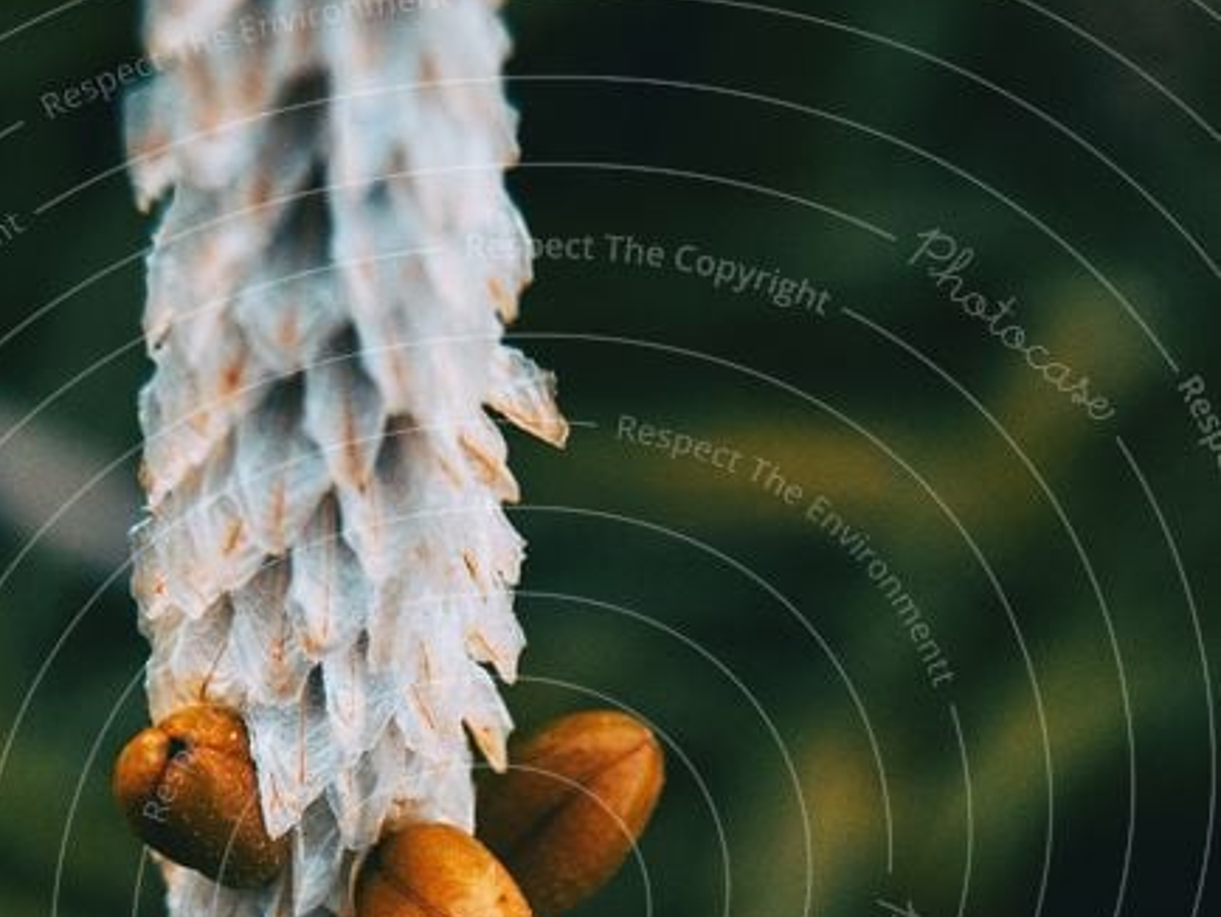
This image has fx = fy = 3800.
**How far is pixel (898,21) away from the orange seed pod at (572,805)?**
13.9 cm

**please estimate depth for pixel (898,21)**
35.7 cm

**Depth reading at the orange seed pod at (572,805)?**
24.9 cm

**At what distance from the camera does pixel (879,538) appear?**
36.6 cm

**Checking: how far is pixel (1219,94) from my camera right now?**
34.1 cm

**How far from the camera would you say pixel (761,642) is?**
37.0 cm

